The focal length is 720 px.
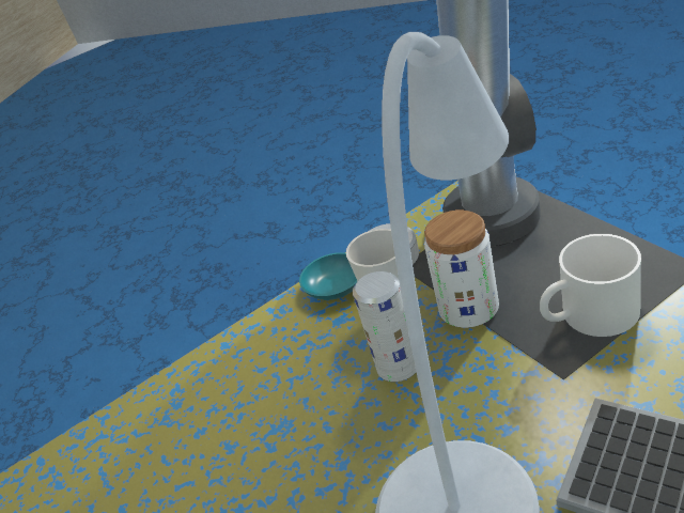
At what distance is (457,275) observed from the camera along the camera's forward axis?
2.716 feet

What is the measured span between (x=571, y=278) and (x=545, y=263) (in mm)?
152

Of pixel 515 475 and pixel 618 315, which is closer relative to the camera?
pixel 515 475

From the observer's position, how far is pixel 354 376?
87.2 cm

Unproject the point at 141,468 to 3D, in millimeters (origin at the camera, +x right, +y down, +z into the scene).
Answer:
(-231, 245, 843)

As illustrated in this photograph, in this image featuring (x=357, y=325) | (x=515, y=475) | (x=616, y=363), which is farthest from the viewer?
(x=357, y=325)

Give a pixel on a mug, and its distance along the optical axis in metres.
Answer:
[597,299], 0.786 metres

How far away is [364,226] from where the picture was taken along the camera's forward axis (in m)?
2.517

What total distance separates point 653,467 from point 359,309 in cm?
33.4

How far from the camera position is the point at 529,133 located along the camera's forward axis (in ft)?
3.020

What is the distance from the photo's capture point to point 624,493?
25.58 inches

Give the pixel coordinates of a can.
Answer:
(385, 325)

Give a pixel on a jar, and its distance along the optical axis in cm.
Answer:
[462,268], 82.1 cm

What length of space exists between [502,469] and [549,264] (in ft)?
1.099

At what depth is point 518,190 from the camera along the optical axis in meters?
1.028

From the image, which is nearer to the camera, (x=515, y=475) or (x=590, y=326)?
(x=515, y=475)

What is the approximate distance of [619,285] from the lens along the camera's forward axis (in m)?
0.772

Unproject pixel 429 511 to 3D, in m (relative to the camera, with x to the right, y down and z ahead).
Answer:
(0.084, 0.245, 0.683)

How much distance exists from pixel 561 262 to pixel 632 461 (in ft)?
0.784

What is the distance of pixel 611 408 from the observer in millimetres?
721

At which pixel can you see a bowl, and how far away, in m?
(328, 277), 1.032 m
